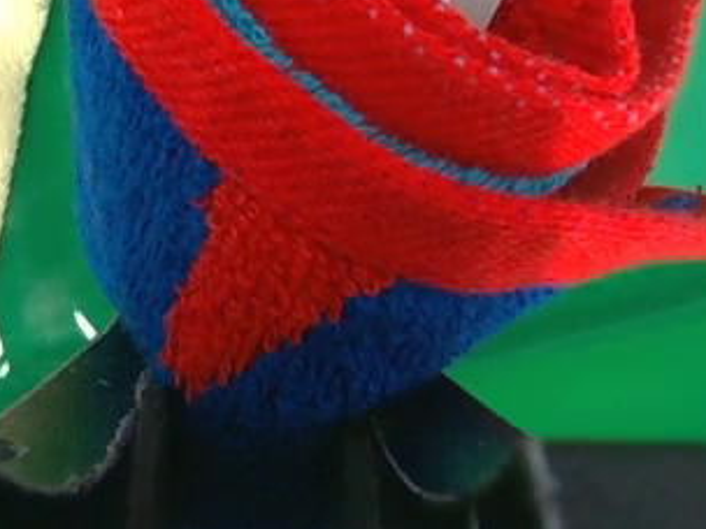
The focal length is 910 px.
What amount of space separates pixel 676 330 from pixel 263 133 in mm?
204

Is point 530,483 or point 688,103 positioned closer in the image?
point 530,483

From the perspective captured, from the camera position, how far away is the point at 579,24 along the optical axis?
82mm

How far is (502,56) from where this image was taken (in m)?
0.067

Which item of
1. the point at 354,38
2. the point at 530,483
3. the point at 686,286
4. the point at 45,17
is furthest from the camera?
the point at 686,286

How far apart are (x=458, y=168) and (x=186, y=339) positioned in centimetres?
3.0

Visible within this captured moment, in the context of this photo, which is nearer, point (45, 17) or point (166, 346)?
point (166, 346)

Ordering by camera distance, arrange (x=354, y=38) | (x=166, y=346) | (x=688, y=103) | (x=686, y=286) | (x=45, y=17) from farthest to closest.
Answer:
(x=686, y=286)
(x=688, y=103)
(x=45, y=17)
(x=166, y=346)
(x=354, y=38)

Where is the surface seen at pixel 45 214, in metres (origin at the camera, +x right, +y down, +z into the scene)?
(-0.066, -0.011, 0.189)

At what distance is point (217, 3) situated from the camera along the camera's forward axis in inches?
2.76

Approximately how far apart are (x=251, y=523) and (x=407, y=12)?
5.7 centimetres

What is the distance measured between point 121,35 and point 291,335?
3.0cm

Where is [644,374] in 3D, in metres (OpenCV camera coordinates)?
(0.072, 0.026, 0.238)

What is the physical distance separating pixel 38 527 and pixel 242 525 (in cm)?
5.6

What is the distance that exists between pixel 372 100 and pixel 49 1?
0.118 metres

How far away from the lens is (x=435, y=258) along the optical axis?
0.074 m

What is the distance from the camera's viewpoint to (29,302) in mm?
197

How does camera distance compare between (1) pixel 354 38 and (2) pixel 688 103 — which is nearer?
(1) pixel 354 38

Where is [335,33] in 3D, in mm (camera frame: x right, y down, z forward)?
(-1, -17, 67)

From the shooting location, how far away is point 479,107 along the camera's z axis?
0.224 ft

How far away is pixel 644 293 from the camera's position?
0.252 metres

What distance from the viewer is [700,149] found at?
236 mm

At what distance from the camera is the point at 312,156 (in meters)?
0.070
